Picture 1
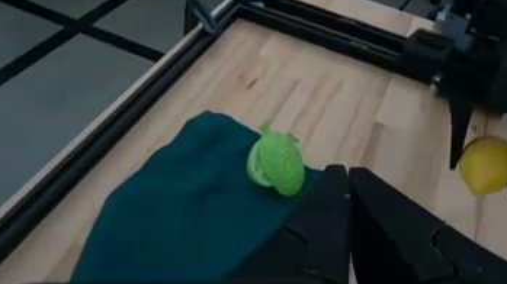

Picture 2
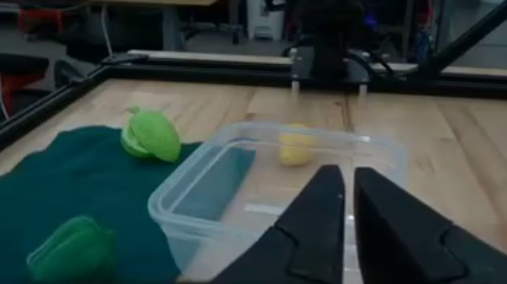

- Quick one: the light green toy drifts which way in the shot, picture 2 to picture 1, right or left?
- right
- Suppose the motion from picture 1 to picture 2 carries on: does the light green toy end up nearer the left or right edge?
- left
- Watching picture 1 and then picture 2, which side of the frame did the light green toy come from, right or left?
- right
